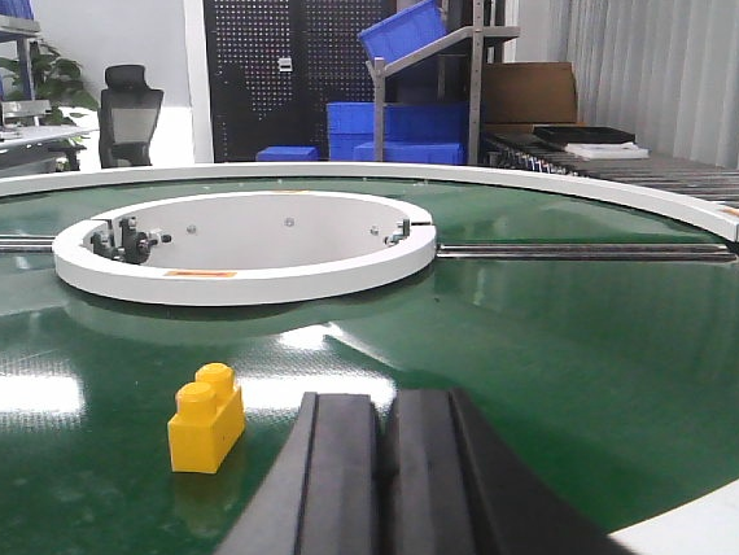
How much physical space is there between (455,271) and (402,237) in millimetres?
206

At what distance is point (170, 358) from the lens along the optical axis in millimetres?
628

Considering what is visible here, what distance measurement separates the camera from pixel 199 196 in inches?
50.89

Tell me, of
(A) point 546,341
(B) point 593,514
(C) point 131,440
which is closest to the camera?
(B) point 593,514

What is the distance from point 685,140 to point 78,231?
255.3cm

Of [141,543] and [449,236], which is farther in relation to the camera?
[449,236]

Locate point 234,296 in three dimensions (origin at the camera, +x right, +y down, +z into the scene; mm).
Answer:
(-159, 22, 755)

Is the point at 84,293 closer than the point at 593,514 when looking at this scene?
No

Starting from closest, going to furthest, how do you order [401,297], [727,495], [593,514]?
[727,495]
[593,514]
[401,297]

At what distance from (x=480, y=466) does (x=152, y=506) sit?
0.365 meters

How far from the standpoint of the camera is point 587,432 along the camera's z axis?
1.605 feet

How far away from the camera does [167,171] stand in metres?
1.780

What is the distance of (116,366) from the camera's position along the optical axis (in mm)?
613

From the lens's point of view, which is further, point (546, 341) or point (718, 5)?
point (718, 5)

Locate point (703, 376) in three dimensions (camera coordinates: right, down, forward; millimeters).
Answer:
(302, 90, 580)

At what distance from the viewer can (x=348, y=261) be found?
0.823m

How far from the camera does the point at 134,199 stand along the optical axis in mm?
1516

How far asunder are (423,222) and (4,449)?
709 mm

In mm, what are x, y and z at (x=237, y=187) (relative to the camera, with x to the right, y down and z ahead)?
(-350, -240, 1706)

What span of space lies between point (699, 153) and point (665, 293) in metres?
2.093

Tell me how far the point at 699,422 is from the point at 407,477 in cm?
48.6

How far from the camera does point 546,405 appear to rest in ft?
1.738

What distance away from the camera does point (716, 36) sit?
8.120ft
